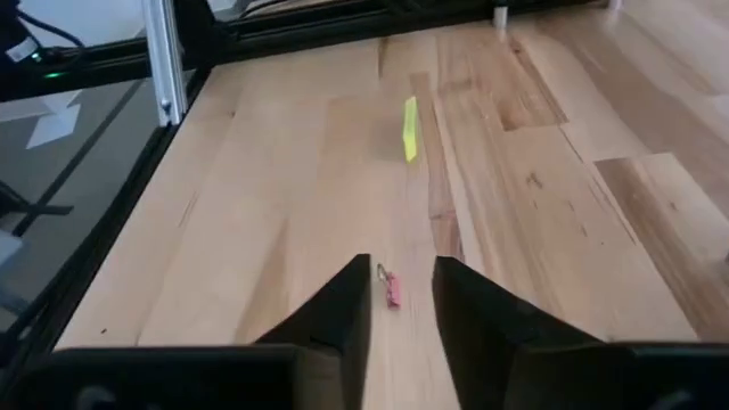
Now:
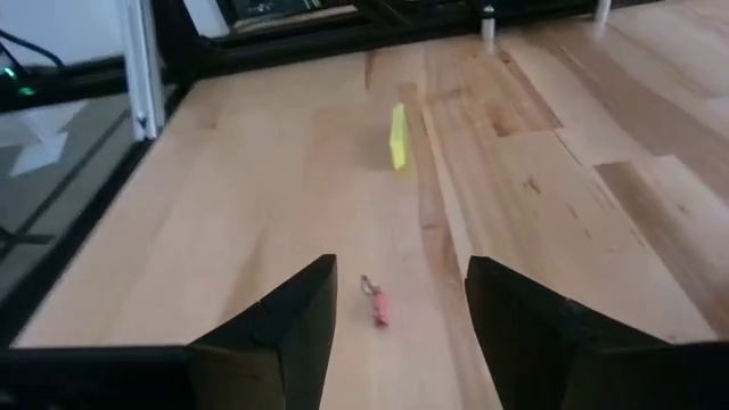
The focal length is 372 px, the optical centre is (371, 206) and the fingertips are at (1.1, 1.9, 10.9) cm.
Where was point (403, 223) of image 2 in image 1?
[413, 214]
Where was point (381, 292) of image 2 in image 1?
[393, 277]
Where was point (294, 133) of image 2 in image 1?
[310, 123]
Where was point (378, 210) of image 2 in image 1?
[390, 200]
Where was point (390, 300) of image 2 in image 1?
[401, 284]
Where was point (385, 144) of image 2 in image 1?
[398, 136]
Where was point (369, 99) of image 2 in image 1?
[382, 89]
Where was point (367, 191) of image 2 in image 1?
[379, 183]
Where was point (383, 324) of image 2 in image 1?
[395, 305]
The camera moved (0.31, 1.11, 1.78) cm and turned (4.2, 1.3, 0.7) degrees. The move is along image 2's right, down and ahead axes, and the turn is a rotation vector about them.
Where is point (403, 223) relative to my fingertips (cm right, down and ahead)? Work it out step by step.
Same point in image 1: (413, 214)
Lens distortion: small
Without the rotation = (413, 214) rotated by (-4.2, -1.3, -0.7) degrees = (405, 241)
Shift in y = 241 - 223 = 18 px
Pixels from centre = 241 - 206 = 35 px
Depth = (focal length · move down - pixels from centre · move ahead) / shift = (372 · 1.11 - 35 · 1.78) / 18 = (412.92 - 62.3) / 18 = 350.62 / 18 = 19.5 cm
Right of the camera = (x - centre x) · depth / focal length = (403 - 371) · 19.5 / 372 = 1.7 cm
Down from the camera = (y - centre y) · depth / focal length = (223 - 206) · 19.5 / 372 = 0.9 cm
From the fingertips = (right, down, depth) - fingertips = (1.7, 0.9, 19.5) - (1.1, 1.9, 10.9) = (0.6, -1.0, 8.6) cm
Would closing now pinch that exact spot? no
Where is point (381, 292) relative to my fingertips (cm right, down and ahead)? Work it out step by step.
Same point in image 1: (393, 277)
Lens distortion: small
Without the rotation = (393, 277) rotated by (-4.2, -1.3, -0.7) degrees = (386, 305)
Shift in y = 305 - 292 = 13 px
Pixels from centre = 305 - 206 = 99 px
Depth = (focal length · move down - pixels from centre · move ahead) / shift = (372 · 1.11 - 99 · 1.78) / 13 = (412.92 - 176.22) / 13 = 236.7 / 13 = 18.2 cm
Right of the camera = (x - centre x) · depth / focal length = (381 - 371) · 18.2 / 372 = 0.5 cm
Down from the camera = (y - centre y) · depth / focal length = (292 - 206) · 18.2 / 372 = 4.2 cm
From the fingertips = (right, down, depth) - fingertips = (0.5, 4.2, 18.2) - (1.1, 1.9, 10.9) = (-0.6, 2.3, 7.3) cm
Would closing now pinch that exact spot? no
